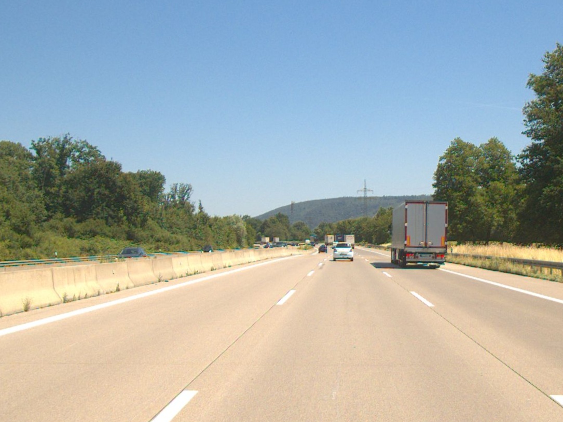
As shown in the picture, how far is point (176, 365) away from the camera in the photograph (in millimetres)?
10360

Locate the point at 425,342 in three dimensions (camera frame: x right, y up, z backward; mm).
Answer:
(2181, -1912, -12519)

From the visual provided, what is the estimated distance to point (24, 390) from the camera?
8.70 m

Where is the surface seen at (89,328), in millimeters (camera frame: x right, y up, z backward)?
(-3287, -1937, -14776)

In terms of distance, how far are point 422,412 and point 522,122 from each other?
204 ft

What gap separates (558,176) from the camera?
62033 mm

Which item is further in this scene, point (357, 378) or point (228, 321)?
point (228, 321)

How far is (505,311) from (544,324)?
110 inches

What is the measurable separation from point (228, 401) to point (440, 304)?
1345 cm

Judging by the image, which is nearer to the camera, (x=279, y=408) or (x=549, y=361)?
(x=279, y=408)

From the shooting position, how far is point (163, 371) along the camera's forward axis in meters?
10.0

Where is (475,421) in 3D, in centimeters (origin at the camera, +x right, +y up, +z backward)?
(166, -172, -701)

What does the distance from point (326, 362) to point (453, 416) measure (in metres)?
3.56

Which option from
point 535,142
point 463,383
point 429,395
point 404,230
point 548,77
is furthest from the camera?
point 548,77

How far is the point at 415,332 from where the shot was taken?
1412 cm

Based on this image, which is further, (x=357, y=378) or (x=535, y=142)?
(x=535, y=142)

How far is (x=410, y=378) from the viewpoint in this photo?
9.28 metres

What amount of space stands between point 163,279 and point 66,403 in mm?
23566

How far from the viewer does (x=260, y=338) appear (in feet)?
43.6

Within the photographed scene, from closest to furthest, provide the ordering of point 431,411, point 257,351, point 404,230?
point 431,411
point 257,351
point 404,230

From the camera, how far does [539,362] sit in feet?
34.6

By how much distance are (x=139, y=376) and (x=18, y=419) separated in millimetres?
2322

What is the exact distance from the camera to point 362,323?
15.7 metres
